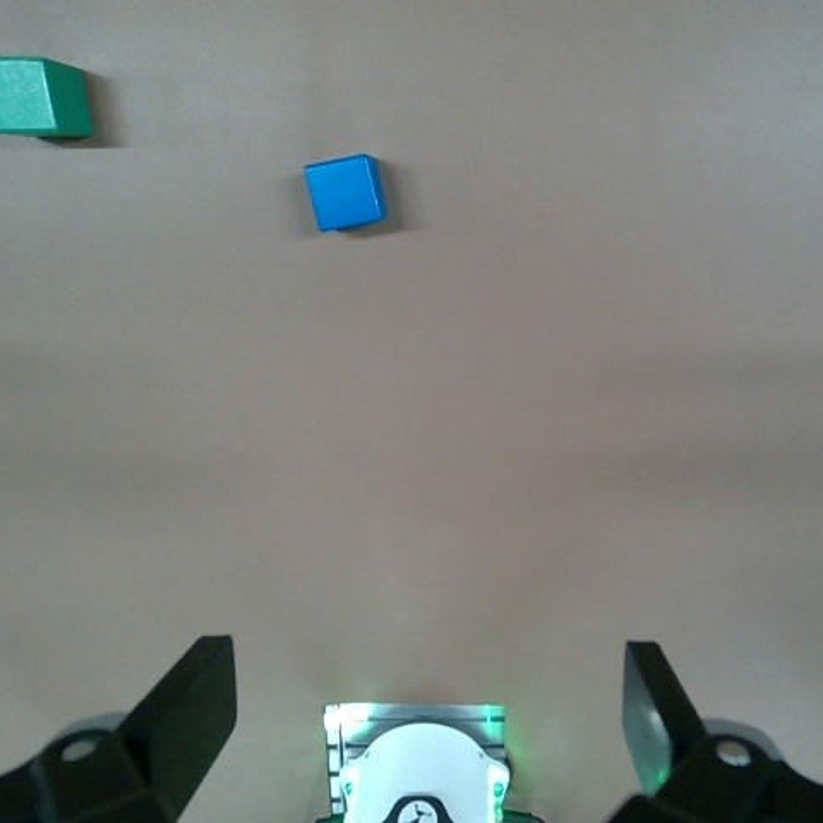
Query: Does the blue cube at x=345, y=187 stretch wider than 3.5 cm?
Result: yep
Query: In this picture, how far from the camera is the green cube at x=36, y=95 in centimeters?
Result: 47.8
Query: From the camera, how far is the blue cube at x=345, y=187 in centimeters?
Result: 50.4
